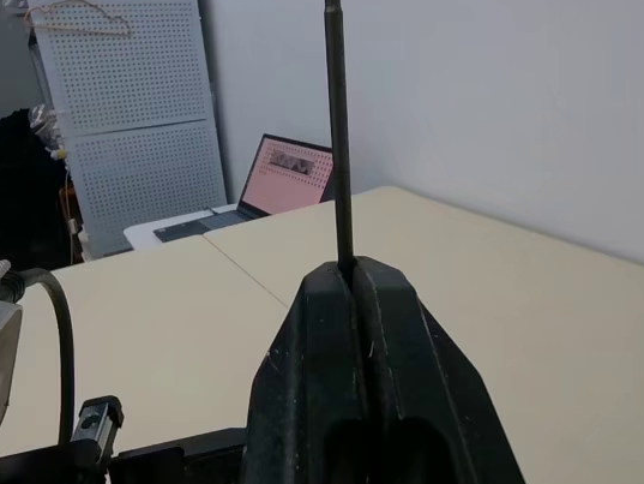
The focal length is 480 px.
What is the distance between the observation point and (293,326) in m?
0.073

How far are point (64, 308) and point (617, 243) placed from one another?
613 mm

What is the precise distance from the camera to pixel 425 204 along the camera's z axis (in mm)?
786

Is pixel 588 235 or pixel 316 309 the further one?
pixel 588 235

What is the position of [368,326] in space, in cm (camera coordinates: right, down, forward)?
(0.7, 1.3, 7.4)

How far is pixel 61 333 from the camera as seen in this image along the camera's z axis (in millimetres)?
205

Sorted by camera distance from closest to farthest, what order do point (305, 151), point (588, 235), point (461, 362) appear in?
1. point (461, 362)
2. point (588, 235)
3. point (305, 151)

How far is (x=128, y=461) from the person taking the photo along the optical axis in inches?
5.80

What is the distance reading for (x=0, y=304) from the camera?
0.109 metres

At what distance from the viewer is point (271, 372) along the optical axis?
6.7 centimetres

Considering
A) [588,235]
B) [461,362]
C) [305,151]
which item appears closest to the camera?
[461,362]

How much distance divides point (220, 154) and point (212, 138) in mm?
80

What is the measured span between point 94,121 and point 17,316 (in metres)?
1.216

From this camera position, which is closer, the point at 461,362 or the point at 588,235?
the point at 461,362

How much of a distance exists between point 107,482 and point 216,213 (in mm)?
1023

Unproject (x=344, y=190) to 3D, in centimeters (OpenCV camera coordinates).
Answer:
(0.4, -1.0, 9.4)

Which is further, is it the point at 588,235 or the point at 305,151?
the point at 305,151

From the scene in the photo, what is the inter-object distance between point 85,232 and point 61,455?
1.244m

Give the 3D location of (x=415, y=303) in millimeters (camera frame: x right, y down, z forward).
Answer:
(15, 10, 75)

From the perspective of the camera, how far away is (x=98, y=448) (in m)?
0.143

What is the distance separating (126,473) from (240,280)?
1.394ft

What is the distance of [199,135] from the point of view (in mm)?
1338

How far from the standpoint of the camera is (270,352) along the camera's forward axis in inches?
2.83
